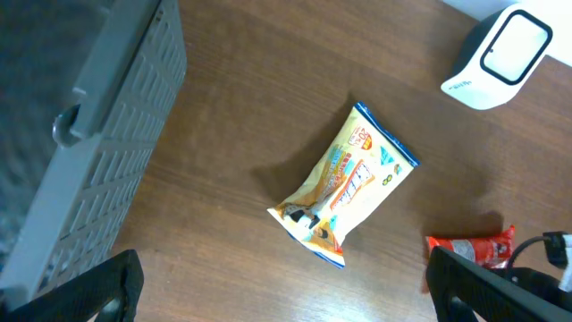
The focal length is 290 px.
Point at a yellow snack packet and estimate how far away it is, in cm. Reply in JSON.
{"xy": [366, 164], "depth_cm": 41.4}
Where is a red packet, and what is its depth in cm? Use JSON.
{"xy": [487, 250], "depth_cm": 45.0}
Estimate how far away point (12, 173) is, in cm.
35.5
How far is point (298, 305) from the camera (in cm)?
43.9
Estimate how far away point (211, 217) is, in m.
0.42
